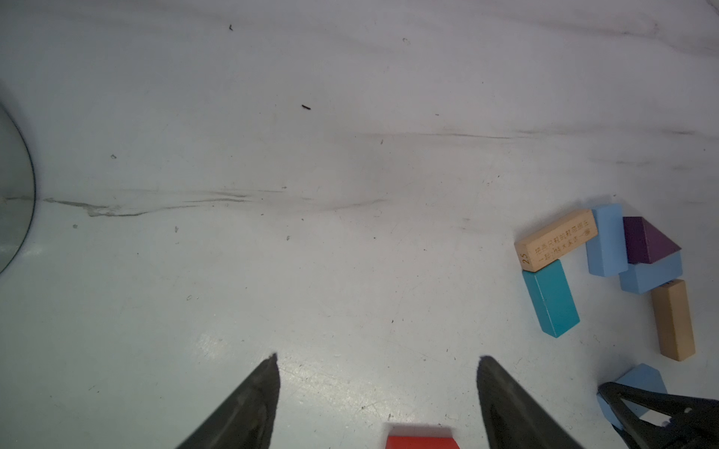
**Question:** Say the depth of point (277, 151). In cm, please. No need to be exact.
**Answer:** 18 cm

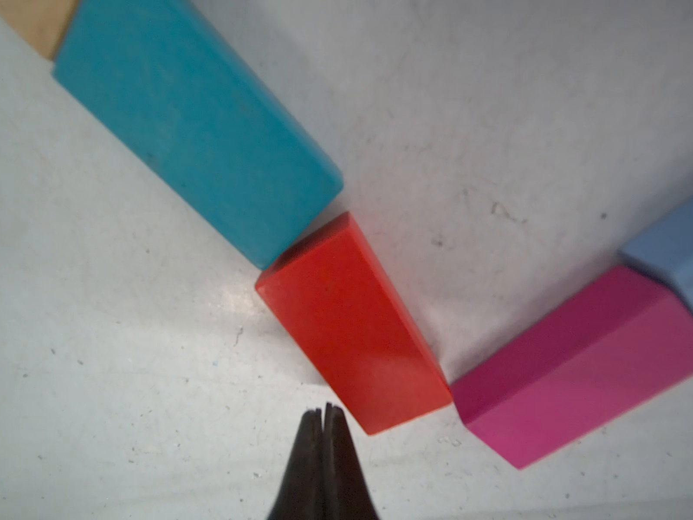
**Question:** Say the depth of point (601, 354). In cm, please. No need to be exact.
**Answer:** 8 cm

